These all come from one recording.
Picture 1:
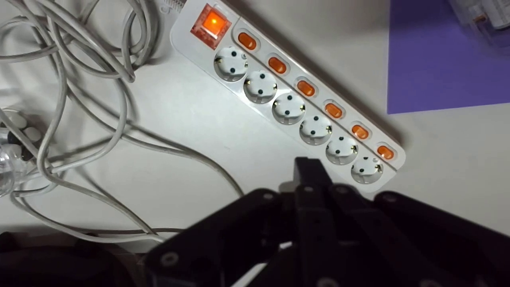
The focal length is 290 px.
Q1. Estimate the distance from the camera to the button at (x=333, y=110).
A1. 344 mm

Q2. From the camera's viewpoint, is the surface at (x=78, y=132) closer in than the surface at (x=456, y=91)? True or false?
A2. false

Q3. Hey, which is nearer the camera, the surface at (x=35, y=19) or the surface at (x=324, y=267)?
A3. the surface at (x=324, y=267)

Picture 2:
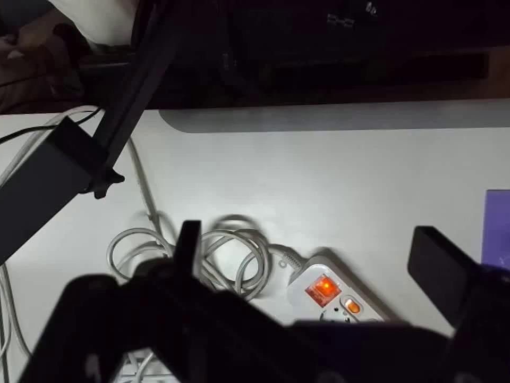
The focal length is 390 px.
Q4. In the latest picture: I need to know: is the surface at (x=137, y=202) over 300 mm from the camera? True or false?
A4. true

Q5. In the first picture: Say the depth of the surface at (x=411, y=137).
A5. 384 mm

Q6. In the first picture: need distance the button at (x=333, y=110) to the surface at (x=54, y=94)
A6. 382 mm

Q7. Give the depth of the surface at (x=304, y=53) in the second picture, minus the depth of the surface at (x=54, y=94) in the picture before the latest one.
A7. 129 mm

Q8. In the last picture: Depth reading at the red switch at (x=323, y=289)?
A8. 516 mm

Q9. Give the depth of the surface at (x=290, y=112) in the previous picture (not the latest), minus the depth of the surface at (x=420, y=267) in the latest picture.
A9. 209 mm

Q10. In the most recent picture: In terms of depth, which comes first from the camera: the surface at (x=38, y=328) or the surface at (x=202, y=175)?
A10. the surface at (x=202, y=175)

